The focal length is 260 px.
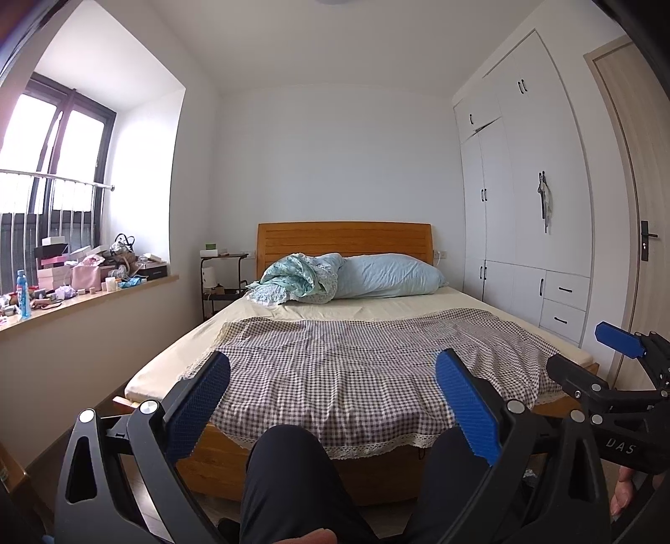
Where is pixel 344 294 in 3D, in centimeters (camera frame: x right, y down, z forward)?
(9.1, 9.3, 181.4)

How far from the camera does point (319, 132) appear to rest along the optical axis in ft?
7.81

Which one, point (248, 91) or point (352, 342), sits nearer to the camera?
point (352, 342)

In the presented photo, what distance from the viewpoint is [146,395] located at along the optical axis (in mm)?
548

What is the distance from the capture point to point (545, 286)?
1.35m

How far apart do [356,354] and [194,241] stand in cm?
197.0

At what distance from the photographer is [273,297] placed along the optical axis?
166.0cm

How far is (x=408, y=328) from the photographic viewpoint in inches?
46.25

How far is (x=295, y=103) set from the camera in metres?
2.33

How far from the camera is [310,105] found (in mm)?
2332

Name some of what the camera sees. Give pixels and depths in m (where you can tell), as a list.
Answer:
- checked cloth (356, 360): 0.862 m
- wooden bed (377, 480): 0.554 m
- cluttered window sill (103, 296)
- white wardrobe (523, 234): 1.575 m

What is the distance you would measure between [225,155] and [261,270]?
134.8 centimetres

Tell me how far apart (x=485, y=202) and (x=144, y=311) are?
3011 mm

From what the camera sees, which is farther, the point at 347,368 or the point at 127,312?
the point at 127,312

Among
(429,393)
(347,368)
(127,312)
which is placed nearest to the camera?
(429,393)

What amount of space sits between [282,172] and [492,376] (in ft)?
8.15

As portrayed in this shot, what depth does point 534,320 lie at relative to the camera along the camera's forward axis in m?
1.47

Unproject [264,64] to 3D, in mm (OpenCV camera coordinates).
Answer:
(-694, -2222, 1873)
